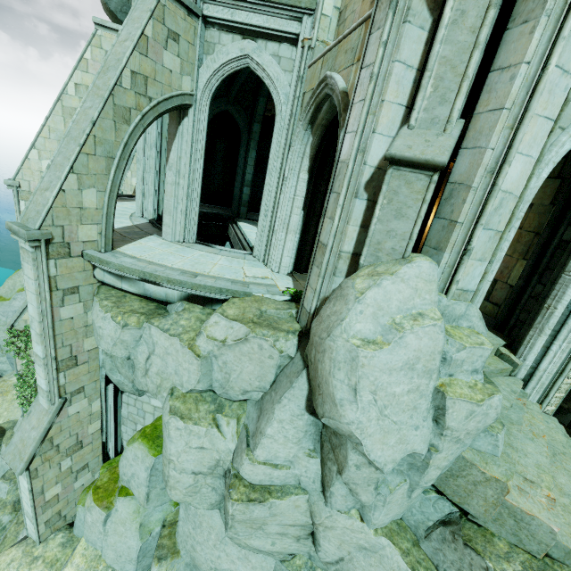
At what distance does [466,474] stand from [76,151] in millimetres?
9805

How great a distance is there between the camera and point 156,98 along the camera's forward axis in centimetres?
760

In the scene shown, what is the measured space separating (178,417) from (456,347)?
17.3 ft

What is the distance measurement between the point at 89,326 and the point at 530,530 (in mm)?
10183

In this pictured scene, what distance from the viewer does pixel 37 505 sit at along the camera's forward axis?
28.3 ft

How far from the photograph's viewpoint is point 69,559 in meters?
8.34

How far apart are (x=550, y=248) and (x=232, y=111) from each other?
15.4 m

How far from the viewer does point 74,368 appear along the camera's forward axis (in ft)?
26.8

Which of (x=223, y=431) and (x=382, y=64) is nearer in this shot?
(x=382, y=64)

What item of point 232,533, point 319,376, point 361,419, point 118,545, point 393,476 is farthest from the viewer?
point 118,545

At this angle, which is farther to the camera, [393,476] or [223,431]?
[223,431]

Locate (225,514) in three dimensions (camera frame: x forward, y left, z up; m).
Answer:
(5.92, 1.25, -4.74)

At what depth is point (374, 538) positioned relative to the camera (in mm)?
4770

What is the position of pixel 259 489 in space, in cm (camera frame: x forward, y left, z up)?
(532, 49, -380)

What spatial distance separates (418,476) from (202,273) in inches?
250

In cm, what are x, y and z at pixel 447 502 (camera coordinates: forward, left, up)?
(485, -275, -369)

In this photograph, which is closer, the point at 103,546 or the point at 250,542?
the point at 250,542

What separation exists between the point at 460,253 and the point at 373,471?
340 centimetres

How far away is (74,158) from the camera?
643cm

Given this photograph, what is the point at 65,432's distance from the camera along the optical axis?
8.61 m

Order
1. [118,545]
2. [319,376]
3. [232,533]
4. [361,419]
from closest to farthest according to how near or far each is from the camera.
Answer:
[361,419] → [319,376] → [232,533] → [118,545]

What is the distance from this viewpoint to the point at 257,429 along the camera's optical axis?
5.59 meters

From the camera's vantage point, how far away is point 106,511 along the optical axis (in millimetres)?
7992
